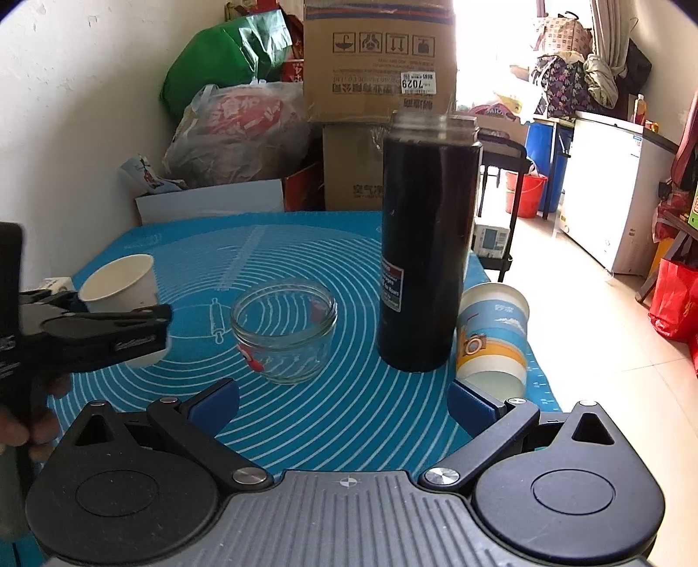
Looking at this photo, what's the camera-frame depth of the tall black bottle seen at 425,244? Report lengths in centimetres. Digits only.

19.9

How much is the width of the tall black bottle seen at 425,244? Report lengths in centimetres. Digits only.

5.9

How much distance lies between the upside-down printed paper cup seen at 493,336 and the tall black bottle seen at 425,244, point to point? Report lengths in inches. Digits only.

3.1

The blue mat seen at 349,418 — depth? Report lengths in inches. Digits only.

8.7

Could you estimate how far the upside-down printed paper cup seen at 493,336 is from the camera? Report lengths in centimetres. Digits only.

21.0

